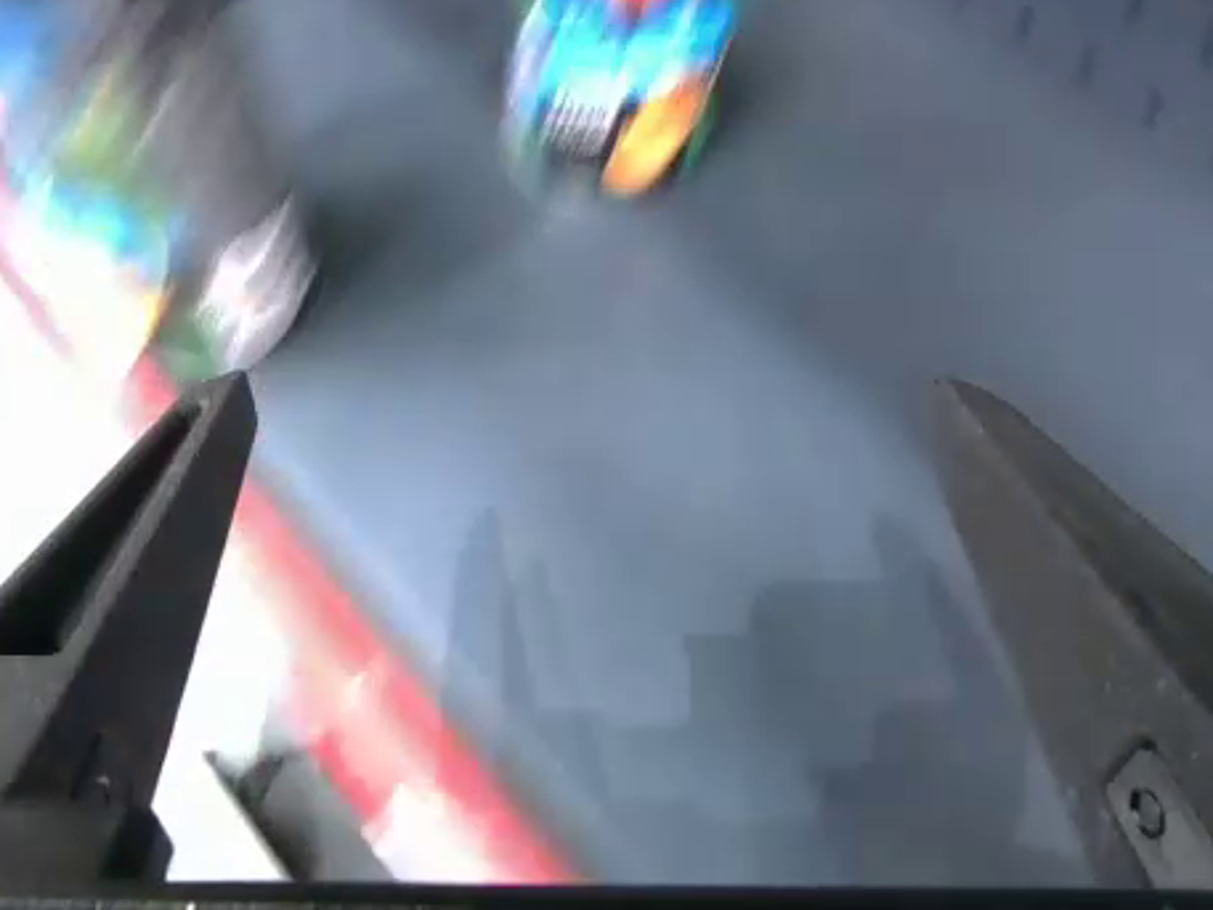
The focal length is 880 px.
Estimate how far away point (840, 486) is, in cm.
22.9
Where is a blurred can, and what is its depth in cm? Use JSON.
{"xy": [619, 75], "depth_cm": 23.7}
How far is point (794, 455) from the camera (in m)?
0.23
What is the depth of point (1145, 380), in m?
0.25
